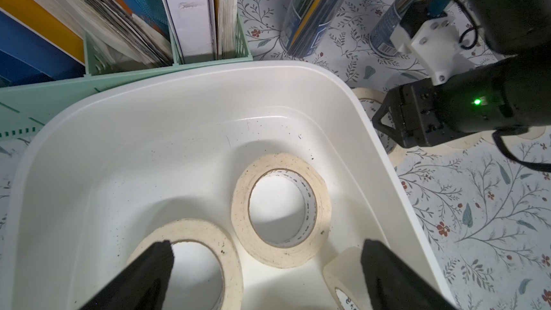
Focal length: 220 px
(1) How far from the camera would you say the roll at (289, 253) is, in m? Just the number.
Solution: 0.228
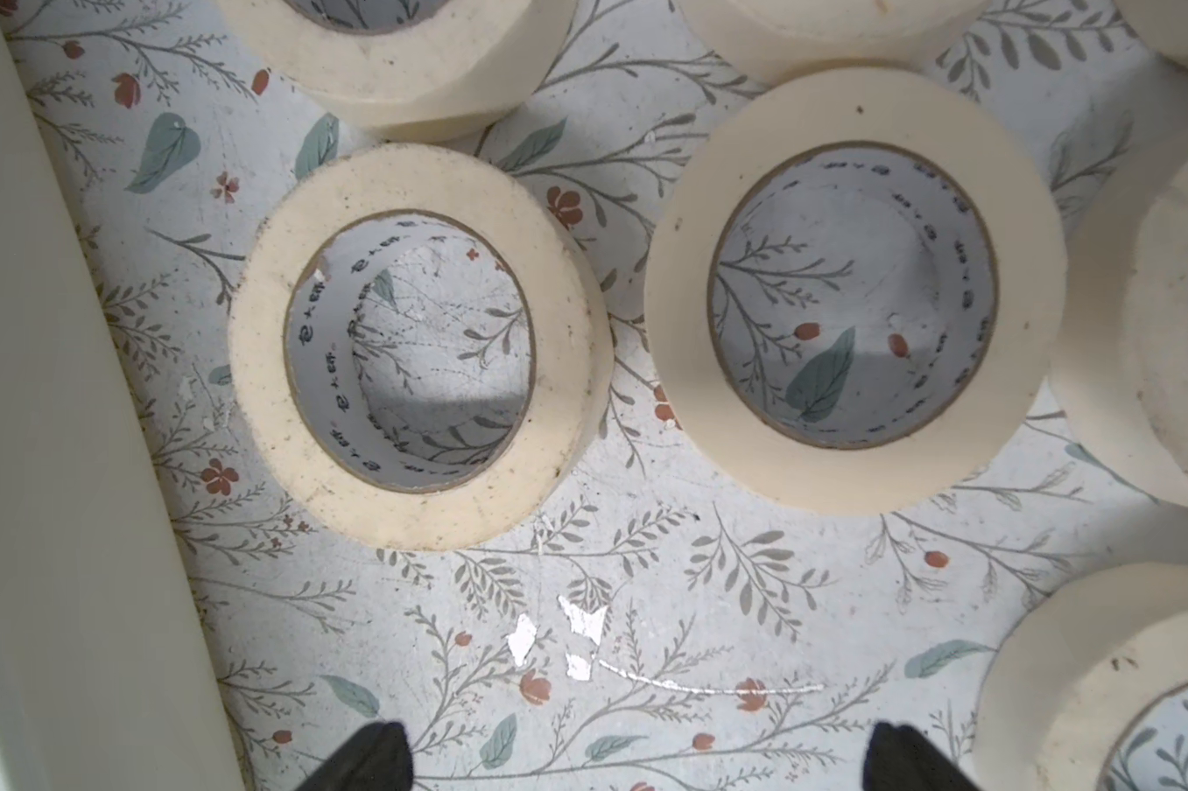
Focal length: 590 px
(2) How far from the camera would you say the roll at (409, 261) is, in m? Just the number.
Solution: 0.216
